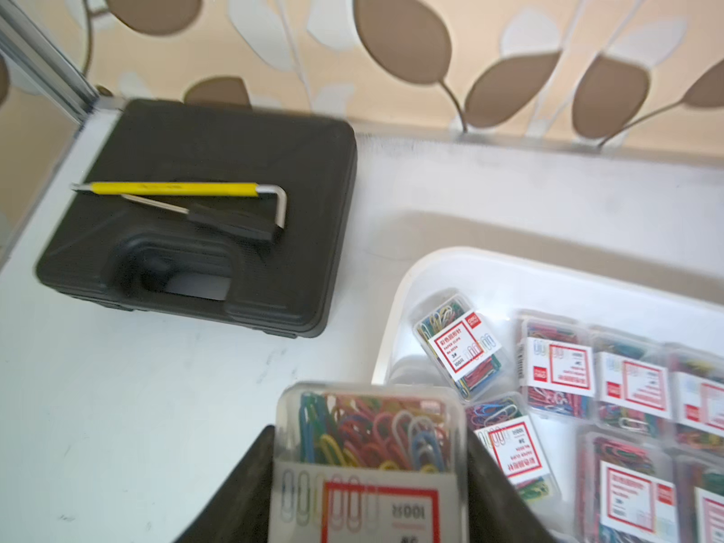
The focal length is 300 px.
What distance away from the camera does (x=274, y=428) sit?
88mm

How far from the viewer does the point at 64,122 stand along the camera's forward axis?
0.41 m

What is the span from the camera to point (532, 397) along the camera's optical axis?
227 millimetres

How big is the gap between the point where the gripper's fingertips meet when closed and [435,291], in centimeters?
18.1

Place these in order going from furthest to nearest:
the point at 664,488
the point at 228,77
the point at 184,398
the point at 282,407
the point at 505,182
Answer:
the point at 228,77 → the point at 505,182 → the point at 184,398 → the point at 664,488 → the point at 282,407

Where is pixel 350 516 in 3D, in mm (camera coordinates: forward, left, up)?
(67, 2, -51)

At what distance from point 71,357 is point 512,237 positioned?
0.43 m

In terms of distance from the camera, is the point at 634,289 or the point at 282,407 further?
the point at 634,289

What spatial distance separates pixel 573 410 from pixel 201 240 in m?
0.31

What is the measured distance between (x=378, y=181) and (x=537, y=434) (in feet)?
0.85

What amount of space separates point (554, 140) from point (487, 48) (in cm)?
13.4

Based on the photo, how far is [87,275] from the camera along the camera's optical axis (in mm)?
238

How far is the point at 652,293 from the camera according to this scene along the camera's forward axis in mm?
212

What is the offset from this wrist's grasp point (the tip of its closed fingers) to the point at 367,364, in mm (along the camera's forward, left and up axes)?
(171, -3, -26)

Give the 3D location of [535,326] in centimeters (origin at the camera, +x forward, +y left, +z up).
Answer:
(24.7, -14.3, -4.3)

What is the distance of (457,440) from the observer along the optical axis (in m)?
0.07

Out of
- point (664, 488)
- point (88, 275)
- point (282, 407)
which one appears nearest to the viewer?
point (282, 407)

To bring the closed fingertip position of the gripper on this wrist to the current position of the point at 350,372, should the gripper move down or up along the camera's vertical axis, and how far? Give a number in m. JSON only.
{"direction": "down", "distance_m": 0.033}

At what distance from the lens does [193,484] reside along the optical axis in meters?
0.24

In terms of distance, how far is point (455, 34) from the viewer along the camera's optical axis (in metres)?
0.29

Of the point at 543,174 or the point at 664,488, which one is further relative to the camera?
the point at 543,174

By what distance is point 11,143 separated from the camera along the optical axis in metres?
0.37

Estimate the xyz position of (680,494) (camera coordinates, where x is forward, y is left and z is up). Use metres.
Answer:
(0.199, -0.214, -0.140)

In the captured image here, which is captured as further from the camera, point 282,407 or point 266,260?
point 266,260

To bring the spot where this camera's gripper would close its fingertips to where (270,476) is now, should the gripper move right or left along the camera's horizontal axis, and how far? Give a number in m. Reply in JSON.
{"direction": "left", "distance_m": 0.026}

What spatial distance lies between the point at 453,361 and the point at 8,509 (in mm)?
365

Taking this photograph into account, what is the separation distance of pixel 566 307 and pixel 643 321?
0.05 m
